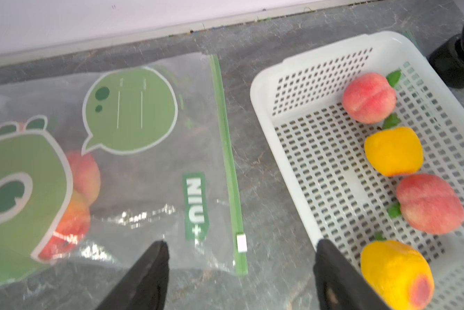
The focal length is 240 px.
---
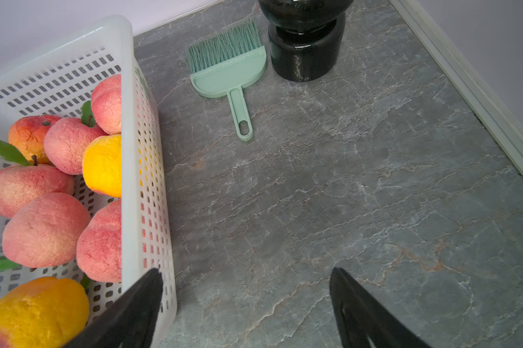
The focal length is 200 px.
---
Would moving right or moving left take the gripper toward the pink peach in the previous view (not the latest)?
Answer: right
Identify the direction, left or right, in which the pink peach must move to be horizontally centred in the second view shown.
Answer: right
